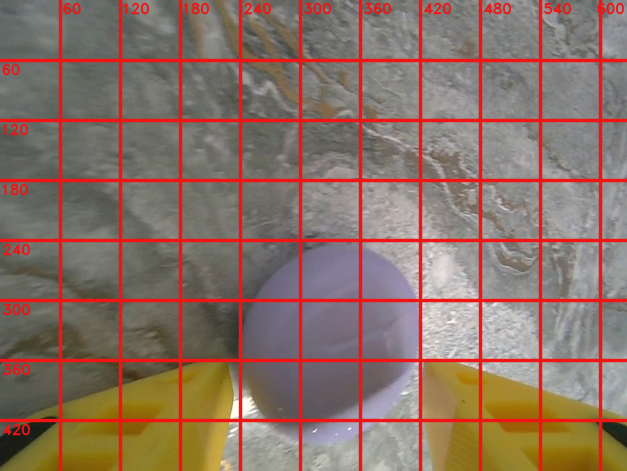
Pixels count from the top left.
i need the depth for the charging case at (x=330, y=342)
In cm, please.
8.2 cm
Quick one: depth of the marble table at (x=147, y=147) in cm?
7.8 cm
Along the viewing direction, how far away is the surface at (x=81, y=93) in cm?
7.0 cm
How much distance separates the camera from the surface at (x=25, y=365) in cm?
7.1 cm
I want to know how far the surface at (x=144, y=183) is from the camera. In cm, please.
7.8 cm
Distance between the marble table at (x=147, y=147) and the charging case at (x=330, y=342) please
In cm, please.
5.5 cm
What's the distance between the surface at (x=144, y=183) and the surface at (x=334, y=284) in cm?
4.5 cm
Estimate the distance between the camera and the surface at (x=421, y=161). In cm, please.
12.2 cm
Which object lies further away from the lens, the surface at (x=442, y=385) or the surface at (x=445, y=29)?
the surface at (x=445, y=29)
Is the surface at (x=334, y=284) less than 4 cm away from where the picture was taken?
no
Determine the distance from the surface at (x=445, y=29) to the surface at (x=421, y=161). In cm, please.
4.2 cm
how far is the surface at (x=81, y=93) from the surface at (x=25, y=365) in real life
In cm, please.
5.2 cm
